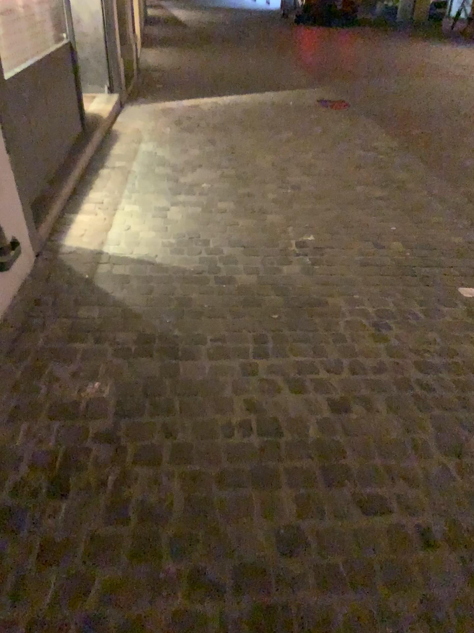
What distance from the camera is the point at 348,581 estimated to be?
4.32 feet

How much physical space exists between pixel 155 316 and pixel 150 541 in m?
1.10

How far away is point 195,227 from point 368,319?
126cm

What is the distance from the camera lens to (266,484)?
1.56m

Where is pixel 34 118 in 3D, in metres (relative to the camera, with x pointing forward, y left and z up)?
(3.21, 1.23, 1.16)

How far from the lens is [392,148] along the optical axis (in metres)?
4.97

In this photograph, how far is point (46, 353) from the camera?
2047 mm

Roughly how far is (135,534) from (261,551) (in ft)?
1.10

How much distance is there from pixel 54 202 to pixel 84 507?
2344 millimetres

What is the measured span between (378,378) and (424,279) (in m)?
0.95

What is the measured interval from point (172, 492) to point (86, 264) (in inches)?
59.9

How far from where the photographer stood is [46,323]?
2.22m

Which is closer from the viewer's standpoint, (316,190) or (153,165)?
(316,190)

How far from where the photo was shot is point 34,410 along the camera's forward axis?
1776 mm

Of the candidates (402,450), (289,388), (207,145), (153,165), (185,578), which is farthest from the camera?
(207,145)

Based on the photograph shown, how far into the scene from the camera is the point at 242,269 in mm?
2732

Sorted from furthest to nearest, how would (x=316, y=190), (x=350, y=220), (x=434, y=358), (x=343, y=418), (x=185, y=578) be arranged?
(x=316, y=190)
(x=350, y=220)
(x=434, y=358)
(x=343, y=418)
(x=185, y=578)

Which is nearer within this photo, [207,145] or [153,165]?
[153,165]

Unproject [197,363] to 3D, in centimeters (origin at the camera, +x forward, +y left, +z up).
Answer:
(205, 15, -21)

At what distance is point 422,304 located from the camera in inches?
99.6

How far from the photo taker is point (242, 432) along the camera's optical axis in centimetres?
174

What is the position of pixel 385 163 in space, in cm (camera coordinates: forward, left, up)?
(455, -129, 127)

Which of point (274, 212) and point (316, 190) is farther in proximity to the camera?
point (316, 190)
